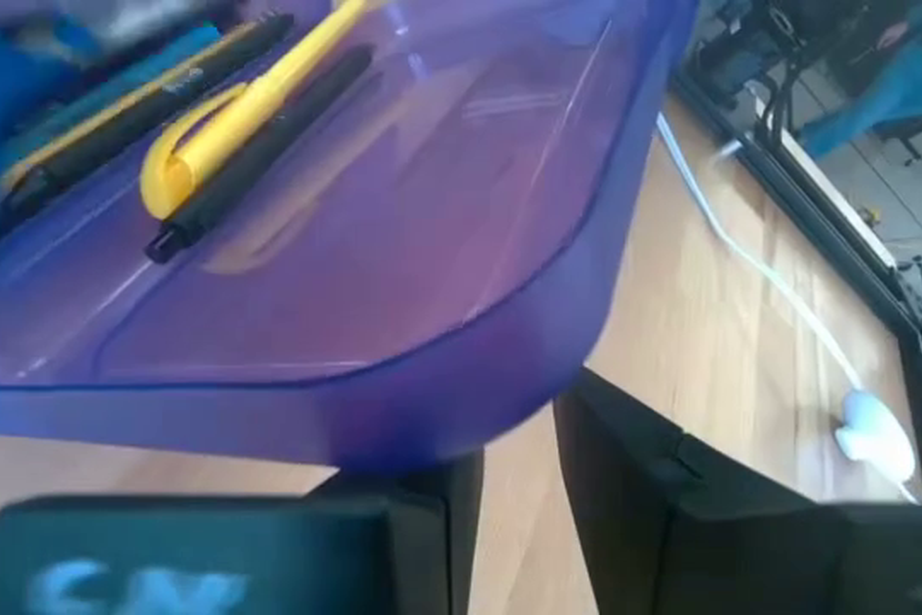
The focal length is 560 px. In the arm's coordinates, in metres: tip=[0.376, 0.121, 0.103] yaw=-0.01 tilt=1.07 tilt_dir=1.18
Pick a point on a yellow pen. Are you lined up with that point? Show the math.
Yellow pen: pixel (241, 111)
Going straight down, the gripper lands at: (308, 516)
Offset right in the image ~ -0.061 m
Offset up in the image ~ 0.106 m
Image right, in the arm's axes = (cos(yaw), sin(yaw)) = (cos(-0.01), sin(-0.01)) = (1.000, -0.010)
Image up, in the arm's axes = (-sin(yaw), cos(yaw)) = (0.010, 1.000)
Move = offset right * image right + offset up * image up = -0.061 * (1.000, -0.010) + 0.106 * (0.010, 1.000) = (-0.060, 0.107) m
Target = tip + move = (0.376, 0.121) + (-0.060, 0.107) = (0.316, 0.228) m
Distance to move = sqrt((-0.060)**2 + 0.107**2) = 0.123 m
Lined up (within 0.02 m)? 0.123 >= 0.02, so no
